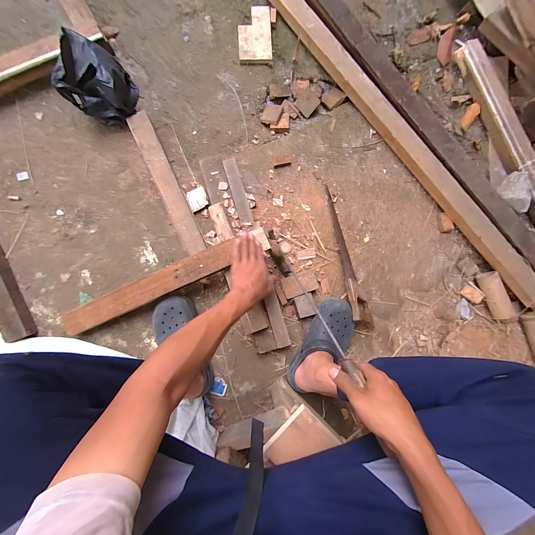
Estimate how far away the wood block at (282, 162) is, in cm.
73.8
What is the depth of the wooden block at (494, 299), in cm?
74.6
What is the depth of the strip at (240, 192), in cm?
68.2
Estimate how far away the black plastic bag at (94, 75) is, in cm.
67.1
